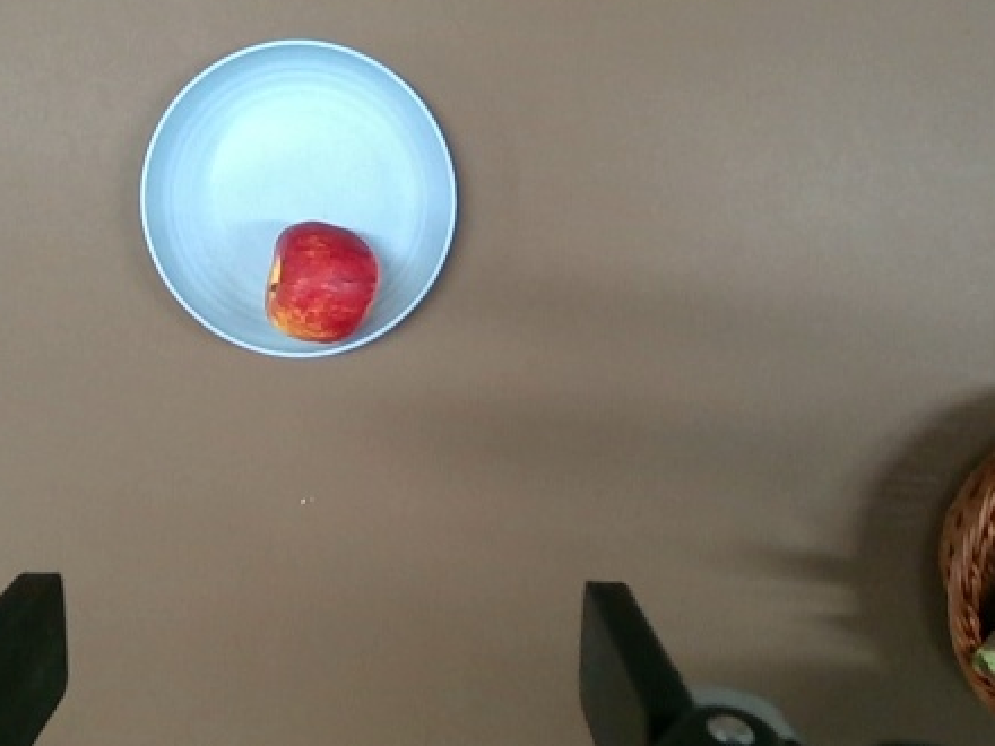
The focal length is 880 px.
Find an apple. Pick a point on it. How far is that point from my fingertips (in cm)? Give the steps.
Where the fingertips would meet: at (325, 632), depth ≈ 16.4 cm
Apple: at (324, 267), depth ≈ 50.6 cm
Ahead = object depth − fingertip depth = 50.6 − 16.4 = 34.2 cm
Right of the fingertips ≈ -2.2 cm
Down from the fingertips ≈ -8.2 cm
Straight-line distance = √(ahead² + right² + down²) = √(34.2² + (-2.2)² + (-8.2)²) = 35.2 cm
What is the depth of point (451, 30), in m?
0.562
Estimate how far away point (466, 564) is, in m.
0.608
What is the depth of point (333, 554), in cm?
60.6
